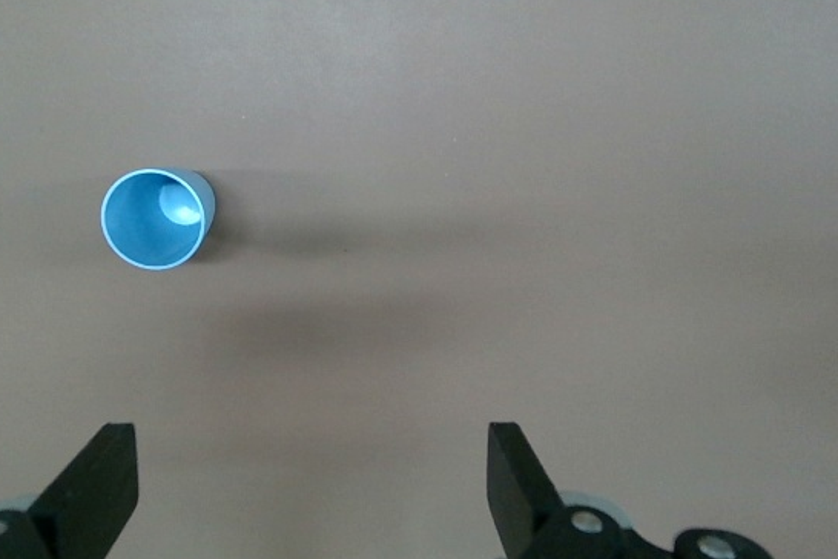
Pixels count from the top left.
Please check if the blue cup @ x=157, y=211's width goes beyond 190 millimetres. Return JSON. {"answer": false}
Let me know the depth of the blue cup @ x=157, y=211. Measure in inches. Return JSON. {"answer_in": 21.5}
